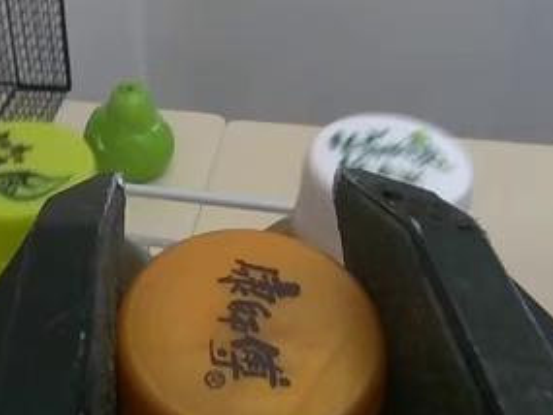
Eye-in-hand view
In this image, the depth of pixel (402,278) is roughly 3.2 inches.
In this image, the depth of pixel (167,361) is roughly 2.9 inches.
Pixel (103,194) lies at roughly 3.5 inches from the camera.
The z-distance from the camera to pixel (350,365) is 3.1 inches.
